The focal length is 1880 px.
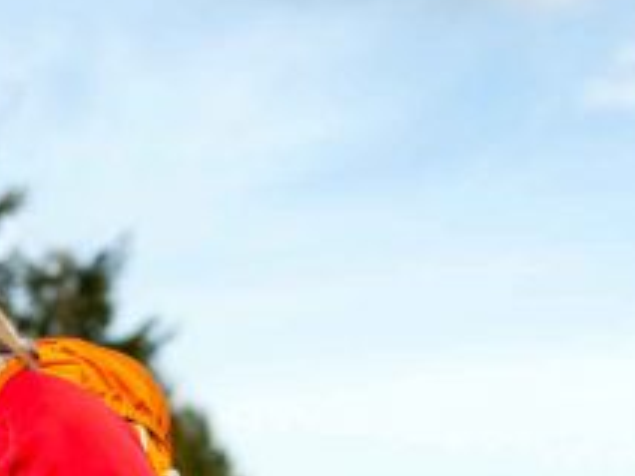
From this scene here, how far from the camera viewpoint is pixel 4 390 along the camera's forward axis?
2185 mm

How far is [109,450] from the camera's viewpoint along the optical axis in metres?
2.11

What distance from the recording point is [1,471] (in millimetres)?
2118

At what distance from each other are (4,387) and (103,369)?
0.60ft

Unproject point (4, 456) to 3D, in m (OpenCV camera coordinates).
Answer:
(-0.35, 0.25, 2.12)

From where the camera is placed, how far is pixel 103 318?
18.6 metres

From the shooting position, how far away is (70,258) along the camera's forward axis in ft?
60.5

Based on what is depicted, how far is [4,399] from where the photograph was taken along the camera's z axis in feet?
7.13

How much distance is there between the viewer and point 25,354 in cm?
226

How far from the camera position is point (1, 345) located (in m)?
2.29

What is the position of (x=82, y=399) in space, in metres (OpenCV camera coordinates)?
(-0.27, 0.19, 2.16)

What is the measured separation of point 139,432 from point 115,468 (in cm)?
23

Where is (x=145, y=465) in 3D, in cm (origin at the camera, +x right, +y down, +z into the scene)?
(-20, 26, 216)

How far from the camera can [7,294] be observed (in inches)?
646
